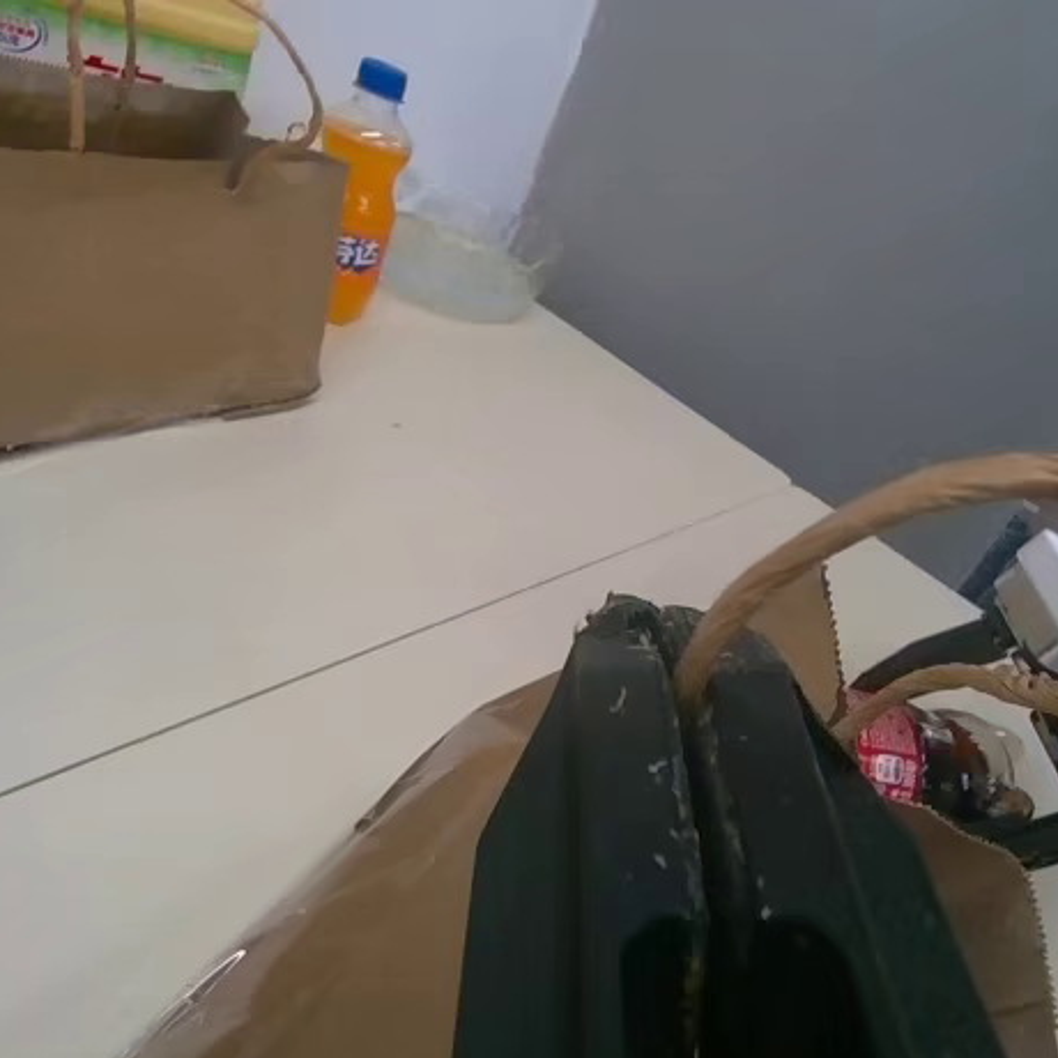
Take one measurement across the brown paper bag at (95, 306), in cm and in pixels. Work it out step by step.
Actual size ~ 14.8 cm
Opposite edges: (95, 77), (95, 433)
Size in pixels = 433 - 77 = 356 px
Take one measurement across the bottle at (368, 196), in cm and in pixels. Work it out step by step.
Actual size ~ 13.6 cm
Opposite edges: (363, 58), (372, 293)
Size in pixels = sqrt((372 - 363)**2 + (293 - 58)**2) = 235 px
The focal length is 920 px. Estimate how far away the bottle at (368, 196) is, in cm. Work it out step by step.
Depth = focal length * actual size / size in pixels = 920 * 13.6 / 235 = 53.2 cm
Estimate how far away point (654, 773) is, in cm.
6.6
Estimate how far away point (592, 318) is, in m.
0.852
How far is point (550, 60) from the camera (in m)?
0.790
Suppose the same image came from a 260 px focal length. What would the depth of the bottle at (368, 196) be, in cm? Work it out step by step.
Depth = focal length * actual size / size in pixels = 260 * 13.6 / 235 = 15.0 cm
